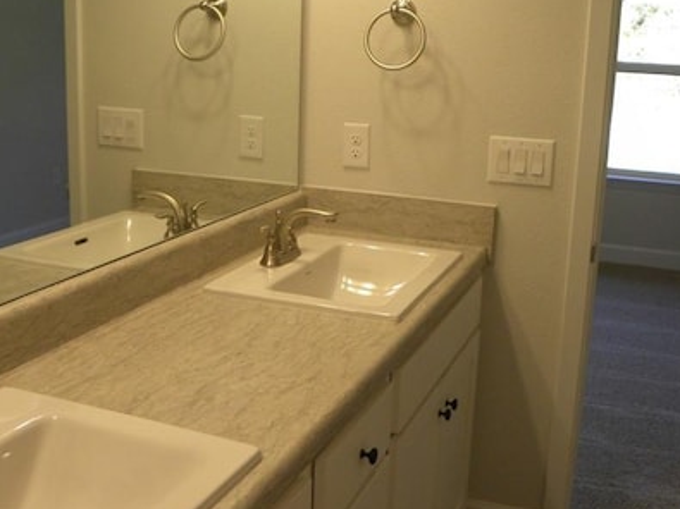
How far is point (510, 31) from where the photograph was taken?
2.09 metres

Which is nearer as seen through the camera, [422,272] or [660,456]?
[422,272]

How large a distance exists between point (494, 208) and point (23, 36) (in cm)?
123

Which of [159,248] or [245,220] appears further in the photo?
[245,220]

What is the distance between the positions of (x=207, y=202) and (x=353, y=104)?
1.66 ft

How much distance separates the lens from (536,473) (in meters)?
2.34

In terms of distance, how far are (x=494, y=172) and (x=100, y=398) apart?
49.4 inches

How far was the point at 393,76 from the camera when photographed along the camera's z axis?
7.25ft

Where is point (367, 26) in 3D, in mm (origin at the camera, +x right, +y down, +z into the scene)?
(72, -591, 2202)

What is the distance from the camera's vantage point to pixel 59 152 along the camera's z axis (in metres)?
1.53

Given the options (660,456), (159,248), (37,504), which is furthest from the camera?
(660,456)

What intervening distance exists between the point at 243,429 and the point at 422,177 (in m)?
1.22

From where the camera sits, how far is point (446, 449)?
6.72 feet

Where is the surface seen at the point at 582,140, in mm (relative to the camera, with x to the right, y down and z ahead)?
(595, -281, 2073)

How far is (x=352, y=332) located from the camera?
1561 mm

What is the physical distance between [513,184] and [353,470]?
103 cm

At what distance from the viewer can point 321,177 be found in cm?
236

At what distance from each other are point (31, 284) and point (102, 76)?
463mm

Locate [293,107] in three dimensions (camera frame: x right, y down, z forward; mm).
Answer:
(-125, -398, 2309)

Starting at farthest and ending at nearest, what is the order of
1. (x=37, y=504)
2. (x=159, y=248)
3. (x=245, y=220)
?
(x=245, y=220) → (x=159, y=248) → (x=37, y=504)

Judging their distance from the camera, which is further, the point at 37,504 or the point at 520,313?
the point at 520,313

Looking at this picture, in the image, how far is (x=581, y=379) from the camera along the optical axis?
227 cm

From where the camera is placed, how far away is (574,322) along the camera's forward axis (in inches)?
86.3
